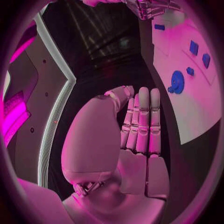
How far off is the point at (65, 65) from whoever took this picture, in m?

1.5 m

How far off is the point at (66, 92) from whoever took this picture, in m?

1.5 m

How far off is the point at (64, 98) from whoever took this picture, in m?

1.5 m

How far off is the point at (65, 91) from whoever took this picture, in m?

1.5 m

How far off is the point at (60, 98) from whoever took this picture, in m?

1.4 m

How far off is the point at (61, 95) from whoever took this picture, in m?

1.4 m

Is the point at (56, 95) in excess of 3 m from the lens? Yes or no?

No

